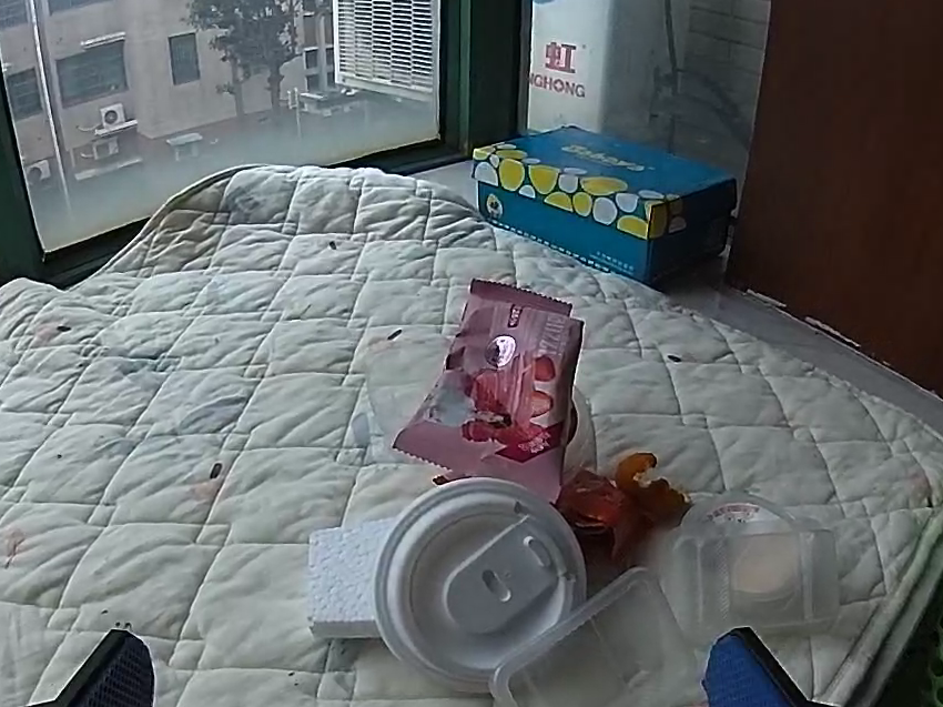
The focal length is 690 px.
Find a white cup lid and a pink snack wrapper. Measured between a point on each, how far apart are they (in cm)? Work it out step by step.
White cup lid: pixel (483, 563), depth ~ 27.9 cm
Pink snack wrapper: pixel (495, 413), depth ~ 33.4 cm
Difference across the image ~ 6.5 cm
Depth difference = 33.4 - 27.9 = 5.5 cm
Distance = sqrt(difference across the image**2 + depth difference**2) = sqrt(6.5**2 + 5.5**2) = 8.5 cm
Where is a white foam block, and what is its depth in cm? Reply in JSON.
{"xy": [342, 558], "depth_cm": 32.0}
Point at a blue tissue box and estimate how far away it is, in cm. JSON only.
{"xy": [625, 208], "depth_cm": 54.2}
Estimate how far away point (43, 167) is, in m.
0.593
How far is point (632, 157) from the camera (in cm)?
63.5
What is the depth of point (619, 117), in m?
1.024
